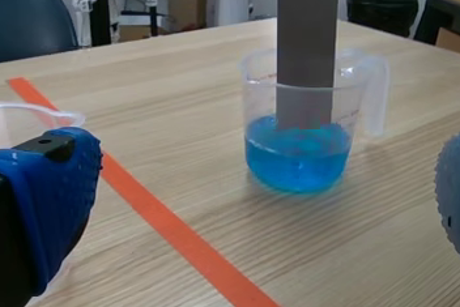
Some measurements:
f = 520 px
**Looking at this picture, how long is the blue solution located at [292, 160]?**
Around 2.8 inches

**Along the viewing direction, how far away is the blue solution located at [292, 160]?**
Around 14.0 inches

